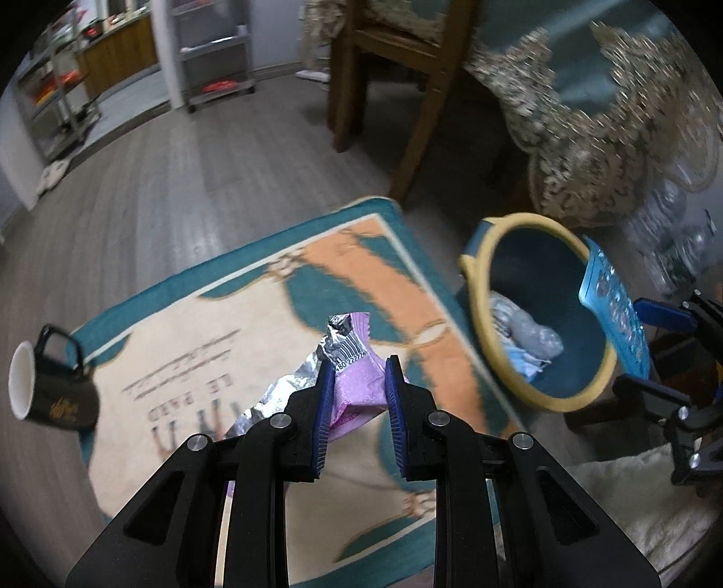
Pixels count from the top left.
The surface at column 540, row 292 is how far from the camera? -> The surface at column 540, row 292 sits about 423 mm away.
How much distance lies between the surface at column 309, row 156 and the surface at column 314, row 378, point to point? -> That's roughly 780 mm.
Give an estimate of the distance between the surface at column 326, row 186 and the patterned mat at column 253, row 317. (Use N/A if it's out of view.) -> approx 530 mm
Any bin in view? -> Yes
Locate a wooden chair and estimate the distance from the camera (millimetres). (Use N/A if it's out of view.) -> column 438, row 90, 378 mm
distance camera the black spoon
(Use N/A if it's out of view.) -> N/A
